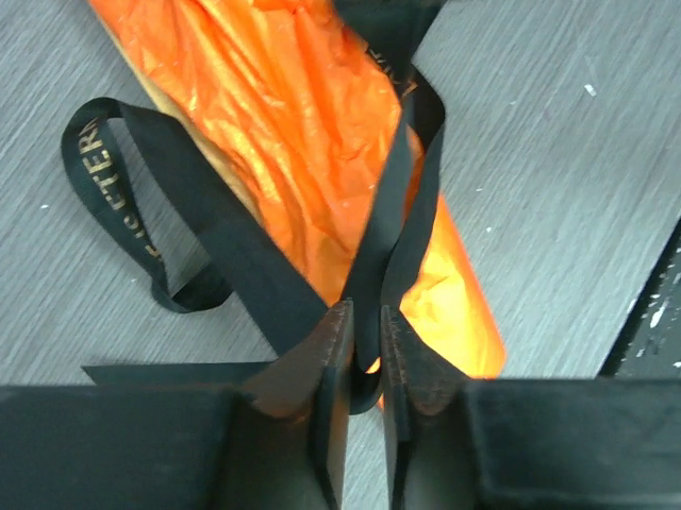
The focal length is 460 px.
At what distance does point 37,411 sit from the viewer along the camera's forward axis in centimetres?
3.5

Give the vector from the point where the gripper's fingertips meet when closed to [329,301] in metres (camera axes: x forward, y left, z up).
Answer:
(0.055, 0.012, -0.002)

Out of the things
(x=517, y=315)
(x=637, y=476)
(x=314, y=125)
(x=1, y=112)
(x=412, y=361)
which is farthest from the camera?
(x=517, y=315)

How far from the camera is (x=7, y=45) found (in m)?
0.227

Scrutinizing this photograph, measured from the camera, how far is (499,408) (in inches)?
1.29

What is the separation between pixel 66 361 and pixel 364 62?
19.7 cm

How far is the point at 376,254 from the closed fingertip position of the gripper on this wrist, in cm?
2.5

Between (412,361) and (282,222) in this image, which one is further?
(282,222)

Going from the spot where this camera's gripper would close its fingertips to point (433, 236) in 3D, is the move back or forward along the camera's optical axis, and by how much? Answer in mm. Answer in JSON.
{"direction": "forward", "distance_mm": 62}

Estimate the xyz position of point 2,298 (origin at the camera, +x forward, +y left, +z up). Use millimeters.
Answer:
(224, 157, -20)

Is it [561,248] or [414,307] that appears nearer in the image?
[414,307]

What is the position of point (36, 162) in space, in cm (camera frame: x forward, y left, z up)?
(22.7, 14.4, 4.4)

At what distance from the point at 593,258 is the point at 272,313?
202mm

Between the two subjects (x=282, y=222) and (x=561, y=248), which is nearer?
(x=282, y=222)

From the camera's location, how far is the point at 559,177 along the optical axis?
268 mm

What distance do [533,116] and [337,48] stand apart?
0.137 metres

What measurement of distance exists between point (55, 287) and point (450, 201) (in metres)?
0.206

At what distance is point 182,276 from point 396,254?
0.404ft

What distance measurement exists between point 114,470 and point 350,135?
0.178m

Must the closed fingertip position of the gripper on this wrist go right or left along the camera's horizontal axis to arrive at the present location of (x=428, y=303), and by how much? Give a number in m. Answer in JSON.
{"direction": "right", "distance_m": 0.034}

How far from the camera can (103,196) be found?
7.99 inches

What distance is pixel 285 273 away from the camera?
7.38 inches

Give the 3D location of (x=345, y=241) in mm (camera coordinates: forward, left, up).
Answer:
(198, -3, 6)

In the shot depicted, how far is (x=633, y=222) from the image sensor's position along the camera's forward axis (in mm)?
274

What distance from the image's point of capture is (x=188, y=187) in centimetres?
19.9

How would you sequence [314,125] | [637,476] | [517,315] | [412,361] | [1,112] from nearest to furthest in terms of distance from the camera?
[637,476]
[412,361]
[314,125]
[1,112]
[517,315]

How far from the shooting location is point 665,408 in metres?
0.032
